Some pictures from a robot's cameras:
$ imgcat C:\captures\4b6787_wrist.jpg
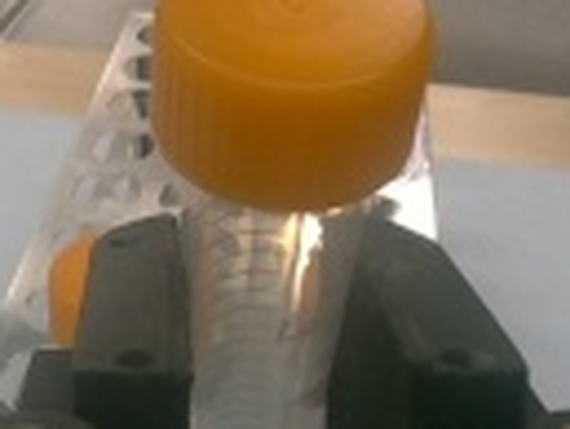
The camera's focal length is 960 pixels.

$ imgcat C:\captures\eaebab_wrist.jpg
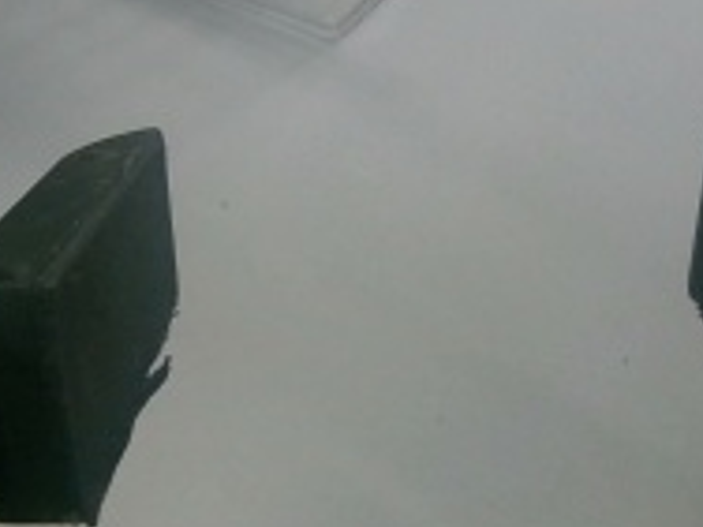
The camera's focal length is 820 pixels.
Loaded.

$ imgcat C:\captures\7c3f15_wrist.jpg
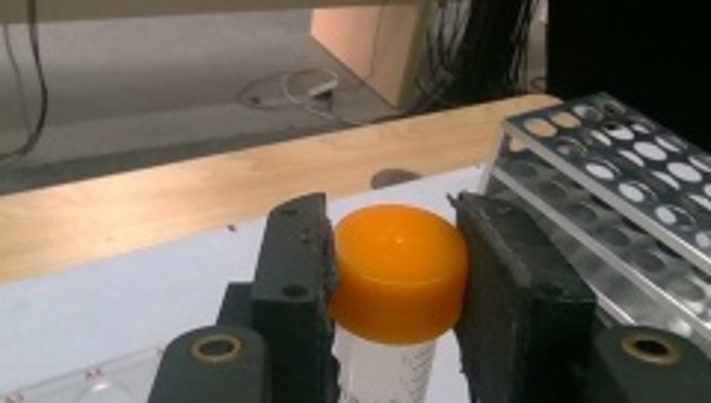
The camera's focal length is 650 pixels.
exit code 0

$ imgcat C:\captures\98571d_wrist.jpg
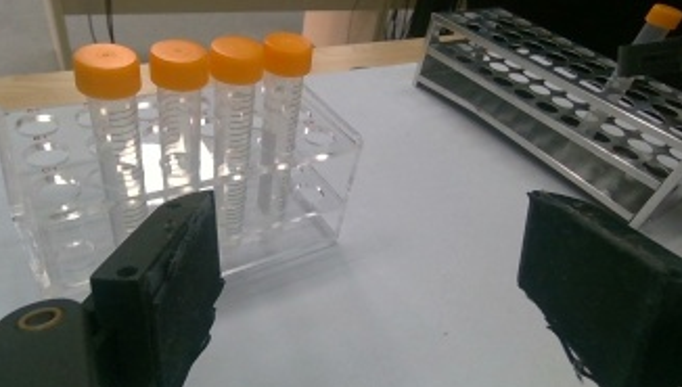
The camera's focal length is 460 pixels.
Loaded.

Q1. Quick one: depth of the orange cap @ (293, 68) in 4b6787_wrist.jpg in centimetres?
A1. Approximately 6 centimetres.

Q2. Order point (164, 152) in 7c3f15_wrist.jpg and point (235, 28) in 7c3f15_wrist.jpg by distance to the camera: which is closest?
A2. Point (164, 152) in 7c3f15_wrist.jpg.

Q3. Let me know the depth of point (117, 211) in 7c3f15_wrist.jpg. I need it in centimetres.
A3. Approximately 40 centimetres.

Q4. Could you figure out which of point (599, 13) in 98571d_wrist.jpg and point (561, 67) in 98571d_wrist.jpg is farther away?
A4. Point (599, 13) in 98571d_wrist.jpg.

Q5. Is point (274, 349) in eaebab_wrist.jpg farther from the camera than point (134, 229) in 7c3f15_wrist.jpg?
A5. No.

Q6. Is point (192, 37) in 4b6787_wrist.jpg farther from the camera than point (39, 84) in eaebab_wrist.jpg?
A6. No.

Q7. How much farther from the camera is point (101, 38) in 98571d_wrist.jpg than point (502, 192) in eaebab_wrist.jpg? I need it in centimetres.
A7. 113 centimetres.

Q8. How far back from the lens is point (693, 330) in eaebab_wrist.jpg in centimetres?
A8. Approximately 21 centimetres.

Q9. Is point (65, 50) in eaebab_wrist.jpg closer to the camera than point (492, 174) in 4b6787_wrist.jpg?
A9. Yes.

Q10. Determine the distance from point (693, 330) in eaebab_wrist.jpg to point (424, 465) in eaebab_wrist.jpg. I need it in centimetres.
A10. Approximately 8 centimetres.

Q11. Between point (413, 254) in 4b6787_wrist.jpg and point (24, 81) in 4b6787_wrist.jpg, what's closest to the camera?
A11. Point (413, 254) in 4b6787_wrist.jpg.

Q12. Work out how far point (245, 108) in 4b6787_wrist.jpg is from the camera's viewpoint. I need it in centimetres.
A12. Approximately 6 centimetres.

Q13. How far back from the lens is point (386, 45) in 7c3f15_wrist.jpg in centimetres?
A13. Approximately 196 centimetres.

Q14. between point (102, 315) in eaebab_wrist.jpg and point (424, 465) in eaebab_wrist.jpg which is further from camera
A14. Point (424, 465) in eaebab_wrist.jpg.

